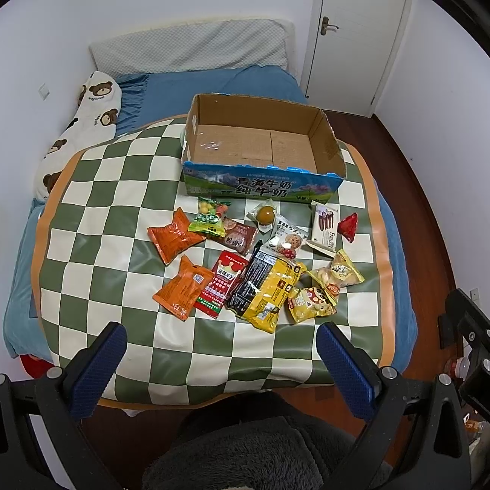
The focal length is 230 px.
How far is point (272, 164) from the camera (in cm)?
52.7
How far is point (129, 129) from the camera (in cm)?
109.0
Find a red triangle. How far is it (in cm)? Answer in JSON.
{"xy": [349, 225], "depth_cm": 46.6}
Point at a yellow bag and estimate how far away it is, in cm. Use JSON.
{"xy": [267, 297], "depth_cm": 41.5}
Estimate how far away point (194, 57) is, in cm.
123.3
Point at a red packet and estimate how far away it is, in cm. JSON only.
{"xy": [222, 283], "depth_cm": 44.5}
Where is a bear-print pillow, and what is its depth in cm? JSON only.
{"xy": [83, 124], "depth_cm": 101.5}
